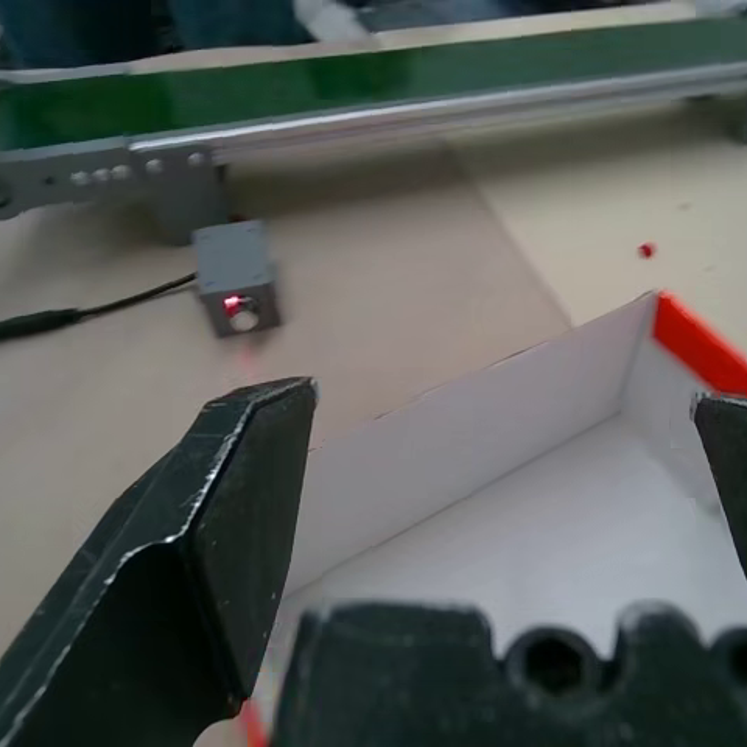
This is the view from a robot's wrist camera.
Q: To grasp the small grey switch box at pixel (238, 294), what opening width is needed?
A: 3.9 cm
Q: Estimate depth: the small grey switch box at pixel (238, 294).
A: 32.6 cm
